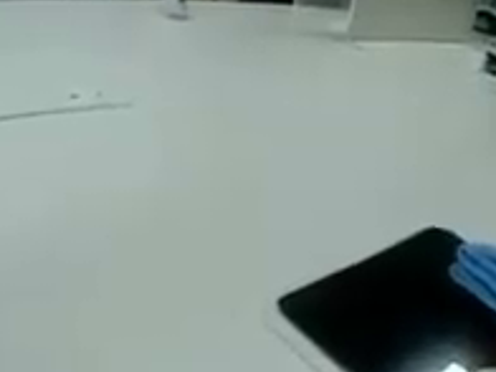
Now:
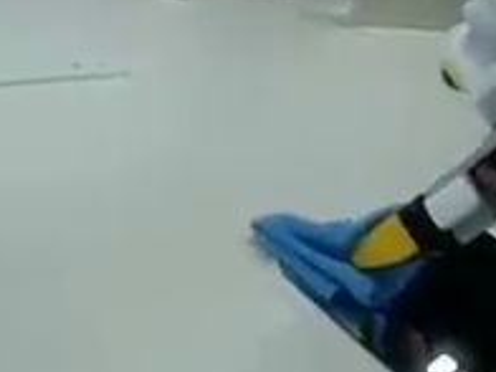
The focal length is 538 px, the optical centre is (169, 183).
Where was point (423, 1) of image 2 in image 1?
[425, 12]
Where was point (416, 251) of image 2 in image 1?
moved
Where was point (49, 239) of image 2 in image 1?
[51, 277]
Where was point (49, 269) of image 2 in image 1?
[52, 309]
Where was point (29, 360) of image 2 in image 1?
out of view
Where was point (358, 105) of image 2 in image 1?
[360, 124]
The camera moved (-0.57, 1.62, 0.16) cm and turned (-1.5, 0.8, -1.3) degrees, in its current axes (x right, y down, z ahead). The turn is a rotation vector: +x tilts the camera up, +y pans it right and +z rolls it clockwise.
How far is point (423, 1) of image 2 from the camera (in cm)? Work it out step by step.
Same point in image 1: (425, 12)
Lens distortion: too large to triangulate
Estimated depth: about 136.6 cm
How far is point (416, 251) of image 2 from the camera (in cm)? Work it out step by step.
Same point in image 1: it moved, so can't triangulate
Estimated depth: about 31.6 cm
